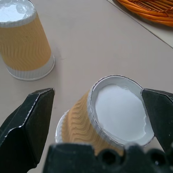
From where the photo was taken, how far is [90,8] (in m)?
0.307

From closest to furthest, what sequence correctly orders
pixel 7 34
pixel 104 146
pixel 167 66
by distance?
pixel 104 146
pixel 7 34
pixel 167 66

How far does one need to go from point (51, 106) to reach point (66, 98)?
9.4 cm

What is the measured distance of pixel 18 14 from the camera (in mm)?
148

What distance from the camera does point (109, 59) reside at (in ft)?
0.760

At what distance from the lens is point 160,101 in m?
0.080

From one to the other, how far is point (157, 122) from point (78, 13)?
276mm

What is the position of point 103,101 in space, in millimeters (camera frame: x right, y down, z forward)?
(12, 11, 100)

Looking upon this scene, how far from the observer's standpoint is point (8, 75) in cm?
20.1

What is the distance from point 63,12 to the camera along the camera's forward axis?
292mm

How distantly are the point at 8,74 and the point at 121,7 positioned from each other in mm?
271

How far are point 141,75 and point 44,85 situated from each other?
14.5cm

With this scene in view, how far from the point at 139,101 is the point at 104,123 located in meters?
0.032

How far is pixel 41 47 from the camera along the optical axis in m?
0.181

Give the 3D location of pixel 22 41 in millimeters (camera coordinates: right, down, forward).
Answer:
(-70, -49, 157)

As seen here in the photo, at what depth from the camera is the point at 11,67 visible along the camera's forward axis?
0.190 metres

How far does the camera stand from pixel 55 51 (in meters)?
0.233

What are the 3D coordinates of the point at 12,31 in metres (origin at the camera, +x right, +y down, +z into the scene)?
(-0.076, -0.056, 0.148)

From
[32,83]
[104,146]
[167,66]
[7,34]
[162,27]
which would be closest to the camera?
[104,146]

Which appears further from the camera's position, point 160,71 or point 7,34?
point 160,71

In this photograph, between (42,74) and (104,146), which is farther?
(42,74)
